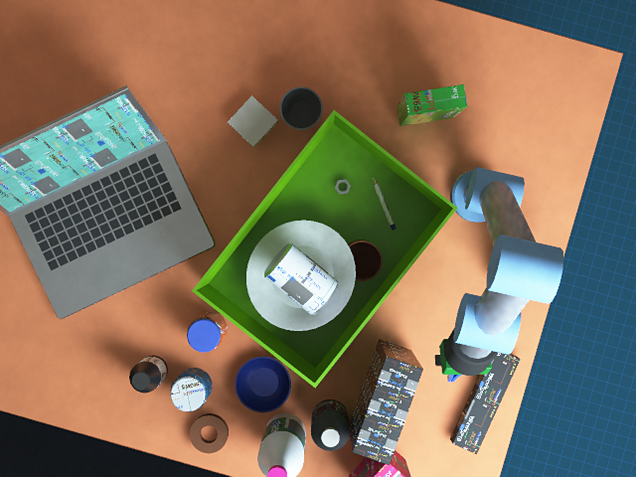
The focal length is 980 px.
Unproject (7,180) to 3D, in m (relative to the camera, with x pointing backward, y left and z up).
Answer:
(-1.680, 0.532, 0.100)

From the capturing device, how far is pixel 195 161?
5.861ft

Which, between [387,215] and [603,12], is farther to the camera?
[603,12]

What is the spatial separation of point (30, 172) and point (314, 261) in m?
0.513

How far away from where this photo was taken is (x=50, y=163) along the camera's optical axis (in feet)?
5.538

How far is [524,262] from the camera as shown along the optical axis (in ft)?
3.927

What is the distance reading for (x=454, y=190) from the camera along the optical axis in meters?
1.750

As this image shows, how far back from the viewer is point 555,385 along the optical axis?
250.3 centimetres

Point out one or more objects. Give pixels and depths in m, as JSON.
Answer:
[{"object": "jar", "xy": [207, 332], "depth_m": 1.682}, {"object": "bowl", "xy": [262, 385], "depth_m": 1.790}]

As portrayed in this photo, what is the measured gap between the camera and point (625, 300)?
8.192ft

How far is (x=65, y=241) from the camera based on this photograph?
1.780 m

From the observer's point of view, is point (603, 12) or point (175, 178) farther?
point (603, 12)

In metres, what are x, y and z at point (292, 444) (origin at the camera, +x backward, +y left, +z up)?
(-1.598, 0.041, -0.336)

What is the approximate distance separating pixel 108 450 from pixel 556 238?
109.5cm

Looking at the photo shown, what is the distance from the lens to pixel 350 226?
1784 mm

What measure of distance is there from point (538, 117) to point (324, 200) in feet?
1.364

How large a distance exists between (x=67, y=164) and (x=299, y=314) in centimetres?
48.3
